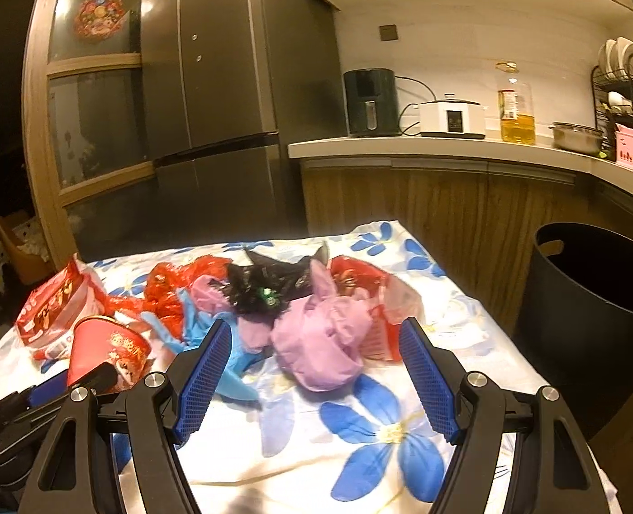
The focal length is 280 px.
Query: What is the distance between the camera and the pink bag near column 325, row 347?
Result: ~18.5 centimetres
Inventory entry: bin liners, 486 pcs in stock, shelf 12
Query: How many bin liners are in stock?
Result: There are 486 pcs of bin liners in stock.
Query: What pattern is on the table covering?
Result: Large blue flowers
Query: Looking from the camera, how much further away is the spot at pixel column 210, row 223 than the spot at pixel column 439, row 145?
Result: ~38.2 centimetres
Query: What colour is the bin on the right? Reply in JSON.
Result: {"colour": "black"}
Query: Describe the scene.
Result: A kitchen is seen from behind black gripper jaws with blue pads, facing a table piled with crumpled plastic bags and wrappers. Behind the table are a dark fridge and a counter with small appliances and a bottle of yellow liquid. A black bin stands on the right.
